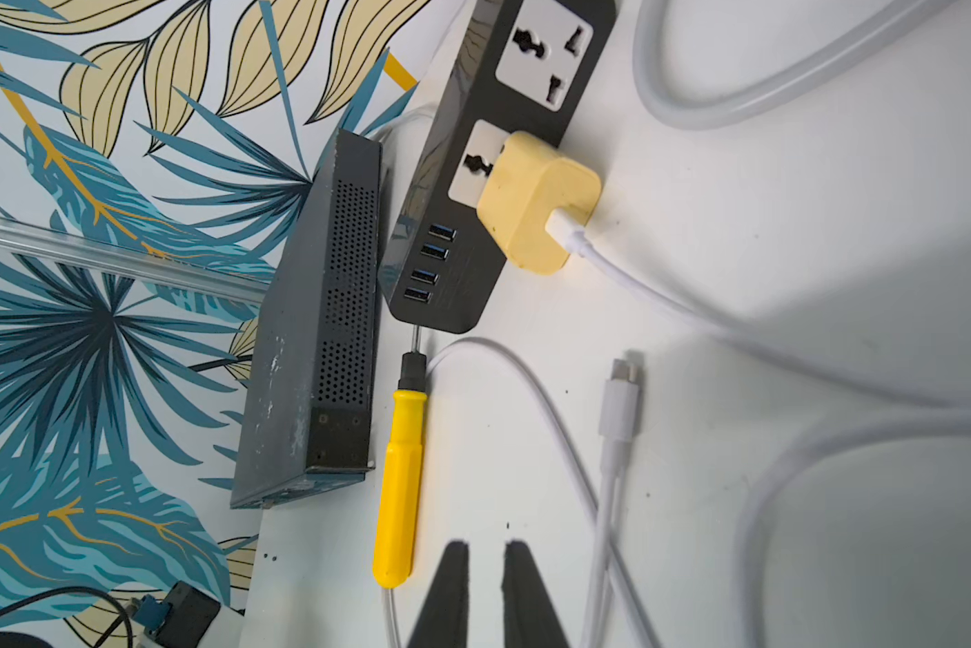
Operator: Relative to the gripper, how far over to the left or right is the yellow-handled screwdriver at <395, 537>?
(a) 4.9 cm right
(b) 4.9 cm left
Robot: b
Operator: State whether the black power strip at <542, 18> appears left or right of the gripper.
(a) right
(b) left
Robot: a
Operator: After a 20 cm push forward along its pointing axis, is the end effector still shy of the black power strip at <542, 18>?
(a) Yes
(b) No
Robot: b
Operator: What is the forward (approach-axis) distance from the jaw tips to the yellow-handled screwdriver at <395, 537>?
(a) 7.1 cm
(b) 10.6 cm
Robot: b
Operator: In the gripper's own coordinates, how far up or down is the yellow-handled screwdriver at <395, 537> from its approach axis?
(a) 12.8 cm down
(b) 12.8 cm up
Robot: a
